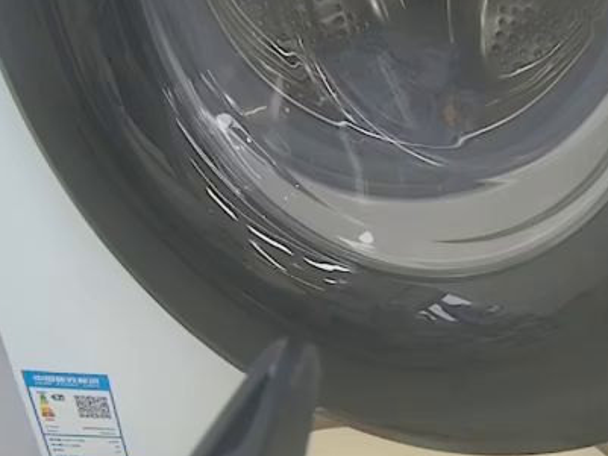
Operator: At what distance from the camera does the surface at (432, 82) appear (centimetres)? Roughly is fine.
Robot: 48
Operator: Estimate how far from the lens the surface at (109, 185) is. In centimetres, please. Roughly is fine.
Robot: 47
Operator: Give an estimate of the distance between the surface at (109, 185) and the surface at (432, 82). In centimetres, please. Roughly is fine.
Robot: 21
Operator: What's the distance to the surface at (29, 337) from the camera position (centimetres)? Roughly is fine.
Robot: 60
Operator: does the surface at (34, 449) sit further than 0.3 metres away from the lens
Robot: Yes.
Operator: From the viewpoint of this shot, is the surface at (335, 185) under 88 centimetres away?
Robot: Yes.
